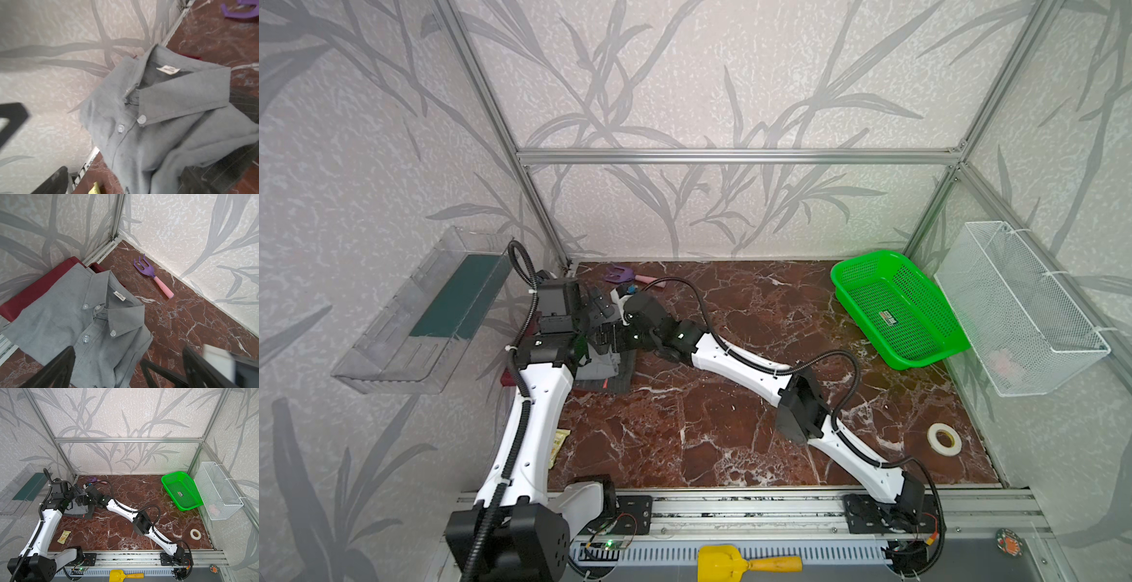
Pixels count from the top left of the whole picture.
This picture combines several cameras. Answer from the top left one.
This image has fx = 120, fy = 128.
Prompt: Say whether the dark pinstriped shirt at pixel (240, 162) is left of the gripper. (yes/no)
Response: no

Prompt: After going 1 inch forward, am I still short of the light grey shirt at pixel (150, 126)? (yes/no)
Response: yes

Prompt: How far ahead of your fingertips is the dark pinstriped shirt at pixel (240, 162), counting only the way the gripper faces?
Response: Roughly 2.4 centimetres.

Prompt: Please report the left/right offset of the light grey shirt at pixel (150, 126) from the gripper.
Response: Just about 3.8 centimetres right.

